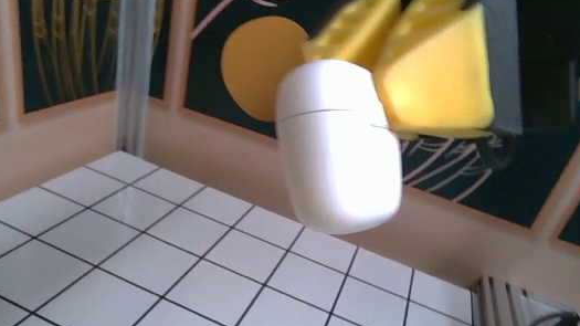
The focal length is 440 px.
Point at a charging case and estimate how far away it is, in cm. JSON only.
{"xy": [340, 150], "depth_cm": 10.4}
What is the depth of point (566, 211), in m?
0.694
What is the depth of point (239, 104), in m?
0.800
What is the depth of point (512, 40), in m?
0.138
